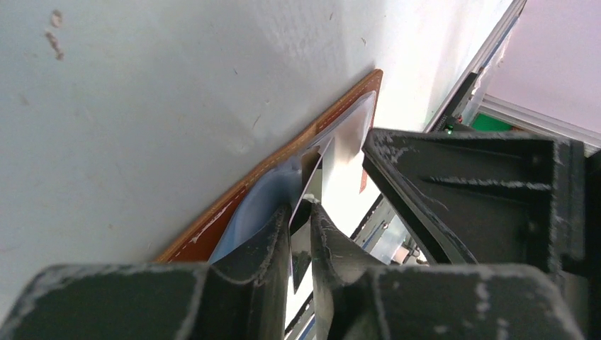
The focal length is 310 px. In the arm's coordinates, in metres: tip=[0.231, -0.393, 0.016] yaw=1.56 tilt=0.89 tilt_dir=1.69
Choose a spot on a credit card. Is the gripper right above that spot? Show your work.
Credit card: at (312, 172)
Going straight down, the gripper lands at: (285, 198)
Offset right in the image ≈ 0.013 m
Offset up in the image ≈ 0.013 m
Image right, in the arm's axes = (cos(yaw), sin(yaw)) = (cos(1.56), sin(1.56)) = (0.011, 1.000)
Image up, in the arm's axes = (-sin(yaw), cos(yaw)) = (-1.000, 0.011)
Move = offset right × image right + offset up × image up = 0.013 × (0.011, 1.000) + 0.013 × (-1.000, 0.011) = (-0.013, 0.013) m
Target = tip + move = (0.231, -0.393) + (-0.013, 0.013) = (0.218, -0.380) m
Distance to move = √((-0.013)² + 0.013²) = 0.018 m
Lined up (within 0.02 m)? 0.018 < 0.02, so yes
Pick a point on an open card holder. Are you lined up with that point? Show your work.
Open card holder: at (206, 236)
Going straight down, the gripper lands at: (285, 198)
Offset right in the image ≈ -0.046 m
Offset up in the image ≈ 0.023 m (measured parallel to the ground, though from here the point appears below the landing spot)
Image right, in the arm's axes = (cos(yaw), sin(yaw)) = (cos(1.56), sin(1.56)) = (0.011, 1.000)
Image up, in the arm's axes = (-sin(yaw), cos(yaw)) = (-1.000, 0.011)
Move = offset right × image right + offset up × image up = -0.046 × (0.011, 1.000) + 0.023 × (-1.000, 0.011) = (-0.024, -0.046) m
Target = tip + move = (0.231, -0.393) + (-0.024, -0.046) = (0.207, -0.439) m
Distance to move = √((-0.024)² + (-0.046)²) = 0.052 m
Lined up (within 0.02 m)? 0.052 ≥ 0.02, so no
